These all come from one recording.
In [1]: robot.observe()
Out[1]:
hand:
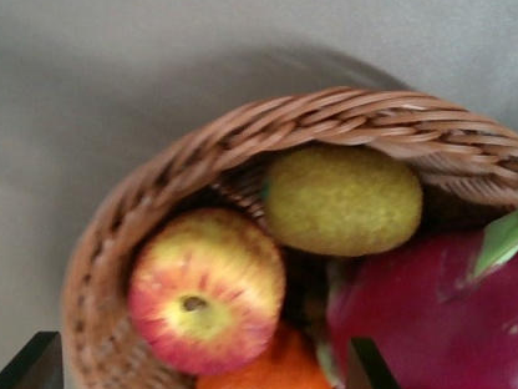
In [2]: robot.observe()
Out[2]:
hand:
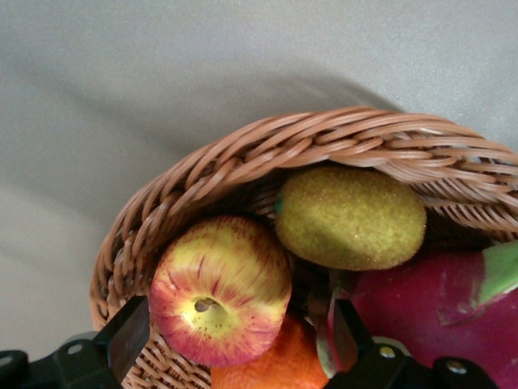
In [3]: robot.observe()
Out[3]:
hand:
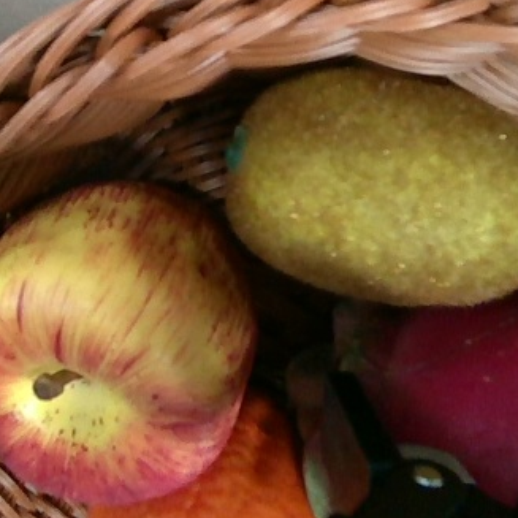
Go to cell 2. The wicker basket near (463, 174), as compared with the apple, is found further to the right in the image.
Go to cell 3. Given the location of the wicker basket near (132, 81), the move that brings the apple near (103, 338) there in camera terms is 0.7 cm right, 4.7 cm up and 1.6 cm back.
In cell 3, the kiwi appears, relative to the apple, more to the right.
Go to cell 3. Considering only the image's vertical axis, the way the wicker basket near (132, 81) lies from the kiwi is up.
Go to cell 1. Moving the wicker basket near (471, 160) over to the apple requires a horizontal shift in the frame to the left.
